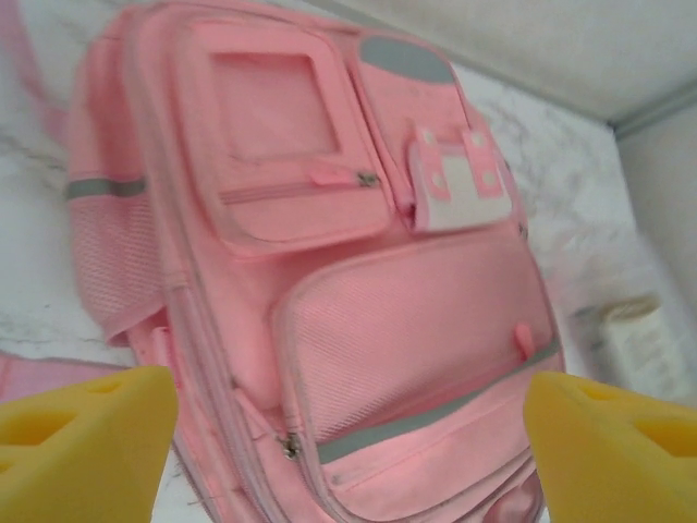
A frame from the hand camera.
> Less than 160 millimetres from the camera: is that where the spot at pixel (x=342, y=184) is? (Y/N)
N.
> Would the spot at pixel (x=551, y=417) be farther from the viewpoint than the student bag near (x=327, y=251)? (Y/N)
N.
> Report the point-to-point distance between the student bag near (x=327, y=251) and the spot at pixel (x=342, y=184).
Approximately 42 millimetres.
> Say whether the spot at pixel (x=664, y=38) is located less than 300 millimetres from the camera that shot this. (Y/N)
N.
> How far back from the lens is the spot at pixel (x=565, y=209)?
Approximately 565 millimetres.
